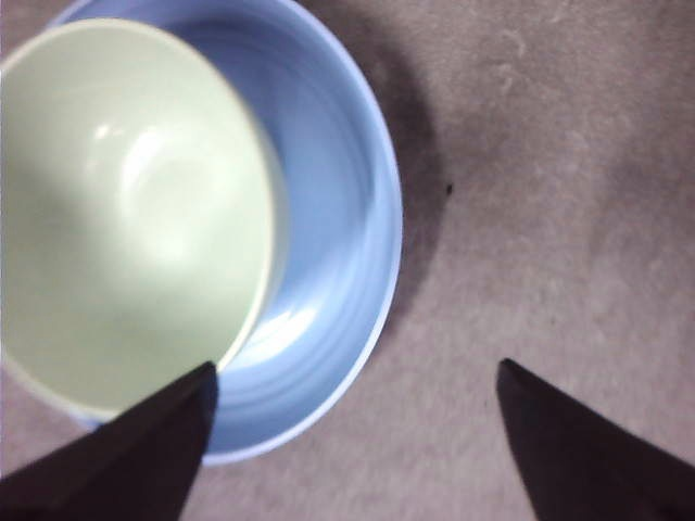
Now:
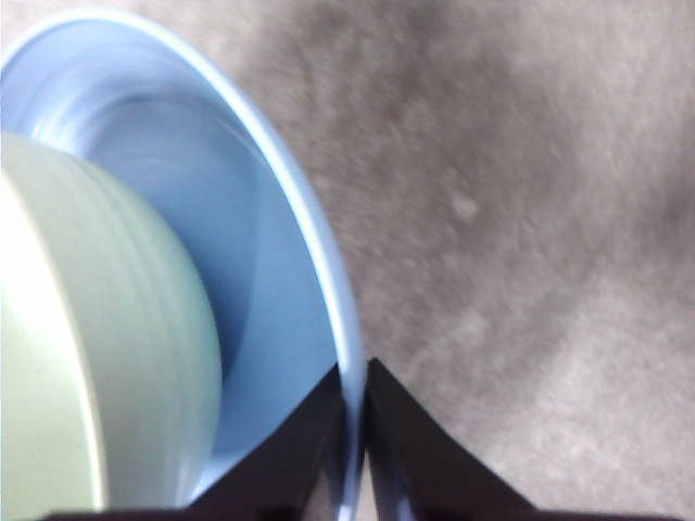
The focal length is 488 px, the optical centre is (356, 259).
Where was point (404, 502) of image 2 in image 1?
on the gripper
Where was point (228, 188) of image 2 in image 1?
out of view
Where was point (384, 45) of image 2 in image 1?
out of view
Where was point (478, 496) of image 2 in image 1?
on the gripper
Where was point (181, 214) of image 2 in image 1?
out of view
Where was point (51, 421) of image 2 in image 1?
out of view
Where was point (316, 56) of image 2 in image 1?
out of view
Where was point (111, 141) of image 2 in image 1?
out of view
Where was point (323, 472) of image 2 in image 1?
on the gripper
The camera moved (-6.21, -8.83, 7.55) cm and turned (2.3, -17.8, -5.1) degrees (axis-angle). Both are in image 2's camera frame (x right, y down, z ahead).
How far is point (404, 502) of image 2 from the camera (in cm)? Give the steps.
Same point in image 1: it moves with the camera, so can't triangulate
Estimated depth ≈ 7.6 cm
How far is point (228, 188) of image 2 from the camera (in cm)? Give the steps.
Same point in image 1: out of view, so can't triangulate
Estimated depth ≈ 13.9 cm
